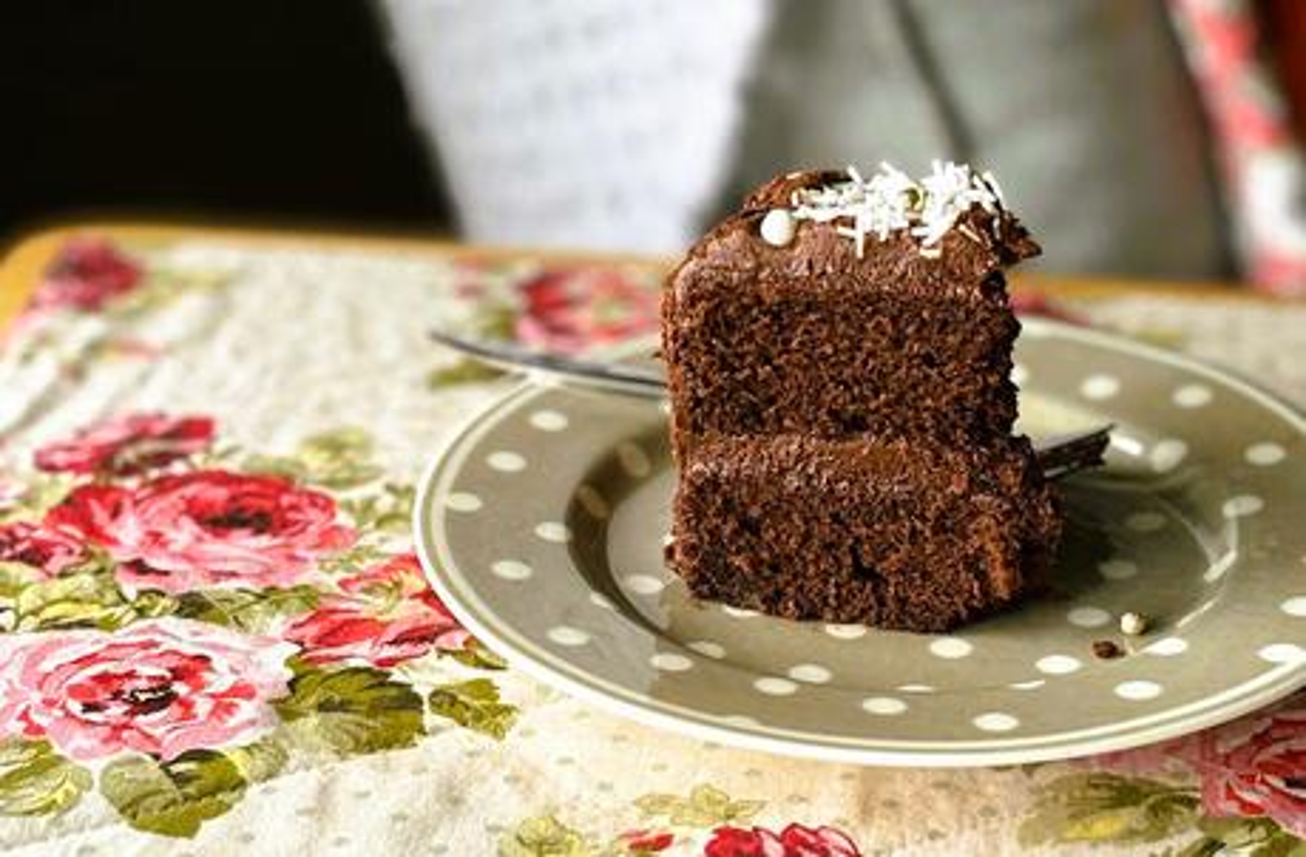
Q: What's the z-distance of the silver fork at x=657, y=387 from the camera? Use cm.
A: Approximately 72.8 cm.
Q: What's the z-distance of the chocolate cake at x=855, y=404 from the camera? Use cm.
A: Approximately 64.7 cm.
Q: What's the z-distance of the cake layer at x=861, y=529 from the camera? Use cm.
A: Approximately 64.9 cm.
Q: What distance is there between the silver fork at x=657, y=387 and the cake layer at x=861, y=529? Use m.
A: Approximately 0.095 m.
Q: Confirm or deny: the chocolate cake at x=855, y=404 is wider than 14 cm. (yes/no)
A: No.
